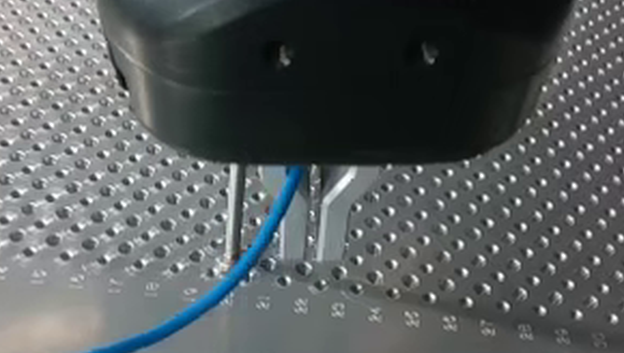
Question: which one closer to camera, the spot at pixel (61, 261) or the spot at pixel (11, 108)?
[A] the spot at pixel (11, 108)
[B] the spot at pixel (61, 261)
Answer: [B]

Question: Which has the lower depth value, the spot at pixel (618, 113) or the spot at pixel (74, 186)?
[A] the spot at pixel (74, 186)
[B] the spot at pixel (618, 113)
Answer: [A]

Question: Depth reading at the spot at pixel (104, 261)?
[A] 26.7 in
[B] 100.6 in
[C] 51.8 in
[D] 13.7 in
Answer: [D]

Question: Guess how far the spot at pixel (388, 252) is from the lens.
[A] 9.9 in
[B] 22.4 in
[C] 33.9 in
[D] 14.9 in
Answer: [D]

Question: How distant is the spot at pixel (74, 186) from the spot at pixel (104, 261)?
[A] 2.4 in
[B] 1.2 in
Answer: [A]

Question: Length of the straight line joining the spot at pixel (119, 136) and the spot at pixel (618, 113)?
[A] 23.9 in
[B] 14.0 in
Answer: [B]

